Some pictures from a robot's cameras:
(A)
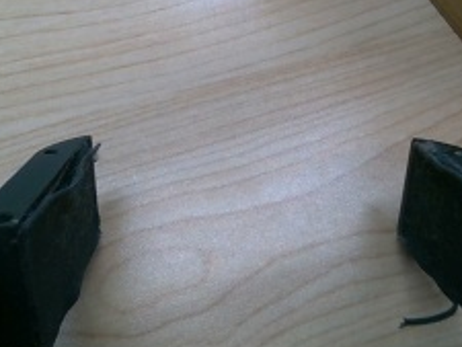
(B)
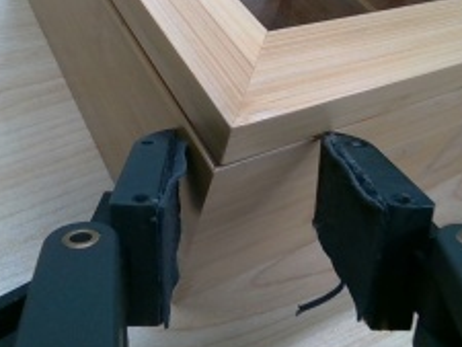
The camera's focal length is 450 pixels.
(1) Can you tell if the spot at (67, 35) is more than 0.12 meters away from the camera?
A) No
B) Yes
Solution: B) Yes
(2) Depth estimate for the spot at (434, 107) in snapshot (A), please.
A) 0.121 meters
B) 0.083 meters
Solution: A) 0.121 meters
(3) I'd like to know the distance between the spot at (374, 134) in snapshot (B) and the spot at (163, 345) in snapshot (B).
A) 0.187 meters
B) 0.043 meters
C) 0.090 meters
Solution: C) 0.090 meters
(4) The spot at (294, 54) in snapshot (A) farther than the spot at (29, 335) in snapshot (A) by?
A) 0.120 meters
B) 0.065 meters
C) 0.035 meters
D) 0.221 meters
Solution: B) 0.065 meters
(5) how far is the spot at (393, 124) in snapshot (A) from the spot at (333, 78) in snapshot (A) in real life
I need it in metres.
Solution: 0.020 meters
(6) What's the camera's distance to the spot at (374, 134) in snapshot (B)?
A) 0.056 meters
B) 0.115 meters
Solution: B) 0.115 meters
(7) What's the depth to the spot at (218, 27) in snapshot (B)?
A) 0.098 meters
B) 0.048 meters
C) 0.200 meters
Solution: A) 0.098 meters
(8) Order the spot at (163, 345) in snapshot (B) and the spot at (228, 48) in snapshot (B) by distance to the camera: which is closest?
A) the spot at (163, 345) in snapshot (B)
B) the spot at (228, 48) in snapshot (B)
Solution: B) the spot at (228, 48) in snapshot (B)
